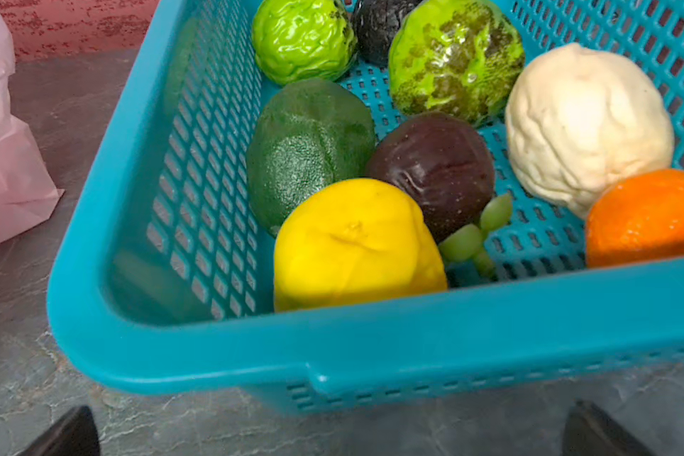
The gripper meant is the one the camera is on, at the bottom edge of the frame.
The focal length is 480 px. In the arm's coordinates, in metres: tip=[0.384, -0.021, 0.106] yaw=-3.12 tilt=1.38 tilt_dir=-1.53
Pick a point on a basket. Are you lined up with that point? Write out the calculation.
Basket: pixel (534, 337)
Where the gripper would land if it went straight down: (318, 434)
Error right in the image ~ 0.043 m
Error up in the image ~ 0.009 m
Image right, in the arm's axes = (cos(yaw), sin(yaw)) = (cos(-3.12), sin(-3.12)) = (-1.000, -0.022)
Image up, in the arm's axes = (-sin(yaw), cos(yaw)) = (0.022, -1.000)
Move = error right * image right + error up * image up = 0.043 * (-1.000, -0.022) + 0.009 * (0.022, -1.000) = (-0.043, -0.010) m
Goal = tip + move = (0.384, -0.021) + (-0.043, -0.010) = (0.341, -0.031) m
Distance to move = sqrt((-0.043)**2 + (-0.010)**2) = 0.044 m
Lined up (within 0.02 m)? 0.044 >= 0.02, so no
